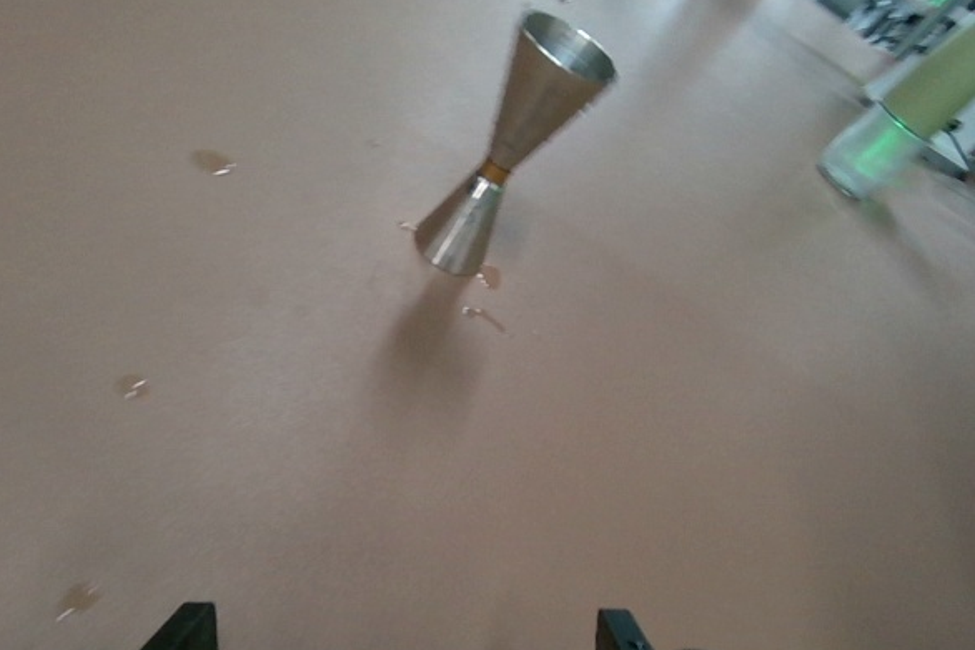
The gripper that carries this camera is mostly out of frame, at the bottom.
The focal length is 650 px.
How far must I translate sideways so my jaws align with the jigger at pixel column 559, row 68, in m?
Laterally, the jigger at pixel column 559, row 68 lies away from the gripper tips by 0.054 metres to the right.
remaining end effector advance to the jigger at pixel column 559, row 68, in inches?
Along where the gripper points, the separation between its tips and the jigger at pixel column 559, row 68 is 4.0 inches.
